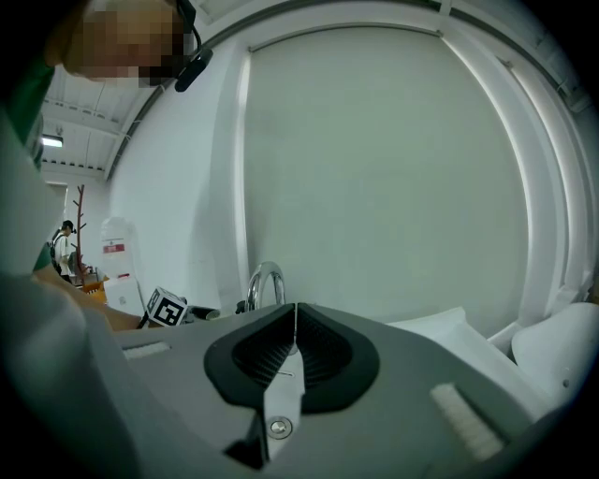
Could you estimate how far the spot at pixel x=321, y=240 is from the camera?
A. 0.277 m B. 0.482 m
B
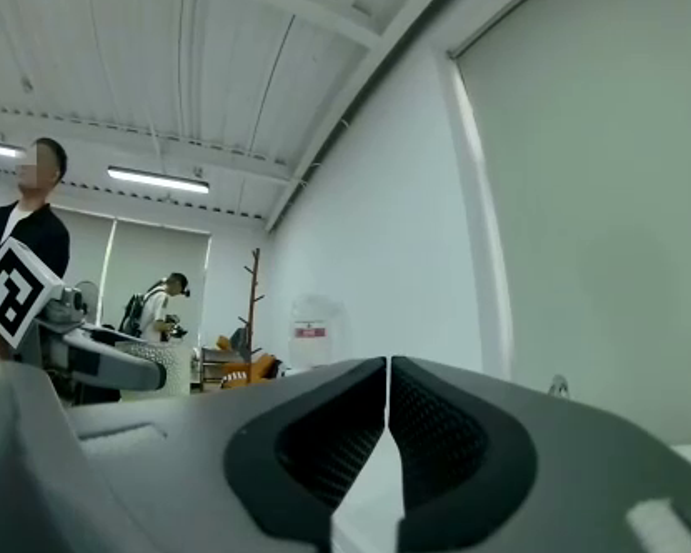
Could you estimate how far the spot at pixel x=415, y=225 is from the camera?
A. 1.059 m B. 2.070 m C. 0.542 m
A
